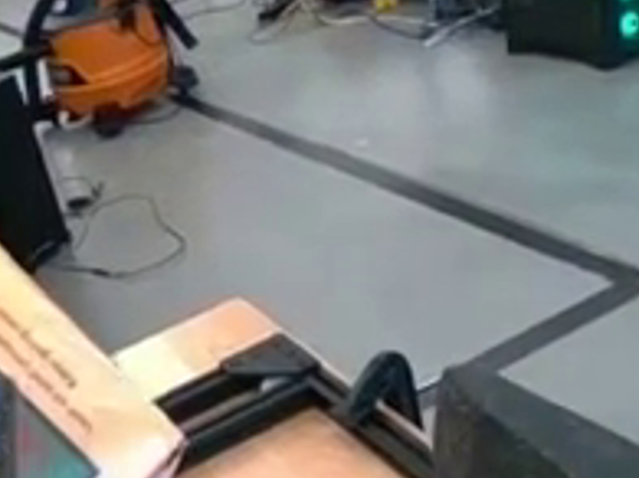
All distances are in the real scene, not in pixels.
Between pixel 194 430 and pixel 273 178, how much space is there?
111.70 inches

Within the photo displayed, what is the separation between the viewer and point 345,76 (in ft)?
14.251

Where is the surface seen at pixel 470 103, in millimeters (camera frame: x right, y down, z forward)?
(490, -467, 3834)

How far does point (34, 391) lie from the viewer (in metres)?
0.406

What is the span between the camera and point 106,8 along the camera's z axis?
436.5cm

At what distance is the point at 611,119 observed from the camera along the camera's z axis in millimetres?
3475

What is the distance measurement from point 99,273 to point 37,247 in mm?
252

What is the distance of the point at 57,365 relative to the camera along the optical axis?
16.13 inches

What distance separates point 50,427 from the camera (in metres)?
0.404

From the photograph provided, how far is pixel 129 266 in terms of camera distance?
126.13 inches

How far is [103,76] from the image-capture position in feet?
13.972

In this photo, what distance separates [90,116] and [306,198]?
134.0 centimetres

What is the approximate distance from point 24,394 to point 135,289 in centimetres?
268.9

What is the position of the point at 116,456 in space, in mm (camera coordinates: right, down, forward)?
(-80, 85, 405)

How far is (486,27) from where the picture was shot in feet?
14.788

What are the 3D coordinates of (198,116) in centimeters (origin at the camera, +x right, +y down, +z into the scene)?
(-51.0, -49.9, 431.6)
